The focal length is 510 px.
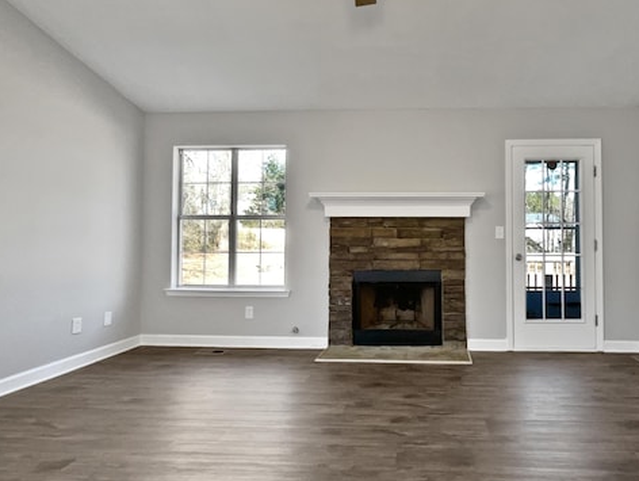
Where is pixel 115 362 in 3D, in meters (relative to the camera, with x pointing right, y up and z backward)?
(-1.74, -1.04, -4.59)

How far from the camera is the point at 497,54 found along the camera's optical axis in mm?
3844

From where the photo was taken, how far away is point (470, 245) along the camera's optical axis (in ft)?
15.6

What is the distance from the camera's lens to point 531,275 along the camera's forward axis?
4658 millimetres

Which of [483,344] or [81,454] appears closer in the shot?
[81,454]

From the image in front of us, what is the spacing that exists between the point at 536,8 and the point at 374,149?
1983 millimetres

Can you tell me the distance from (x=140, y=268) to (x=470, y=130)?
3.54m

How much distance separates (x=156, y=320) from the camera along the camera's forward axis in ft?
17.2

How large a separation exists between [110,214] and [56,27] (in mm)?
1622

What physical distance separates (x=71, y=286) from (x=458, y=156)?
3.57m

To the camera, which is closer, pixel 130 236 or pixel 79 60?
pixel 79 60

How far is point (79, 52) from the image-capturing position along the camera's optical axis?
4.20m

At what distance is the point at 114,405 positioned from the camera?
343 centimetres

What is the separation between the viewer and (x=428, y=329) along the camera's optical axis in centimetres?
487

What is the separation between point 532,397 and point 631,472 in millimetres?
1087

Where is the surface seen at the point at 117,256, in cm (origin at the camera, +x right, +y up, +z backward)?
(-187, -14, -491)

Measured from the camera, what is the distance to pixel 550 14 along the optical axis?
11.0 ft

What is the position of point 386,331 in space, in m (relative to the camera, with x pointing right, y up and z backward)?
(0.66, -0.87, -4.90)

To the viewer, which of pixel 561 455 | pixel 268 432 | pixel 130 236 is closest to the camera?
pixel 561 455

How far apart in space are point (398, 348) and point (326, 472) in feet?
8.30

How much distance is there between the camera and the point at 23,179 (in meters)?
3.81

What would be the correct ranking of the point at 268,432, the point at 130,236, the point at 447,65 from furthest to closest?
the point at 130,236
the point at 447,65
the point at 268,432

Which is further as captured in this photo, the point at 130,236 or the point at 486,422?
the point at 130,236
